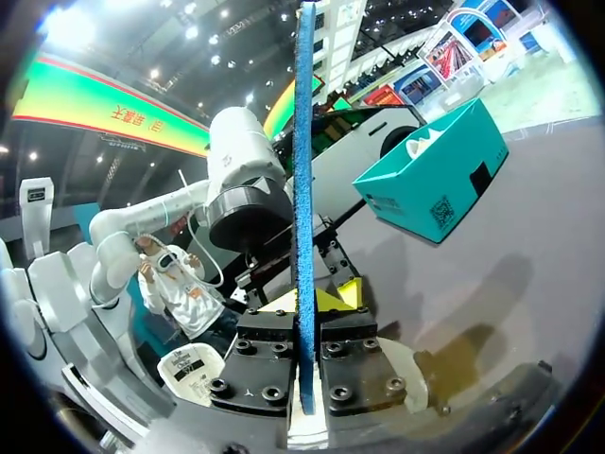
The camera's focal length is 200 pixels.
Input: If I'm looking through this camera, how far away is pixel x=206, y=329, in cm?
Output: Pixel x=206, y=329 sits about 109.1 cm away.
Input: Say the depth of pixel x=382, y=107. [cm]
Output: It's about 235.8 cm away.
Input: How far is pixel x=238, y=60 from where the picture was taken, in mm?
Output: Around 4278 mm.
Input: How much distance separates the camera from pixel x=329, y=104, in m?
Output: Roughly 6.163 m from the viewpoint.
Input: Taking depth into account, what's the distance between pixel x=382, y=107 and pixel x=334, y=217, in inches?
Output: Just about 67.1 in.
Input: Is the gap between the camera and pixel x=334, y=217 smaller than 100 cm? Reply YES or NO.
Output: NO
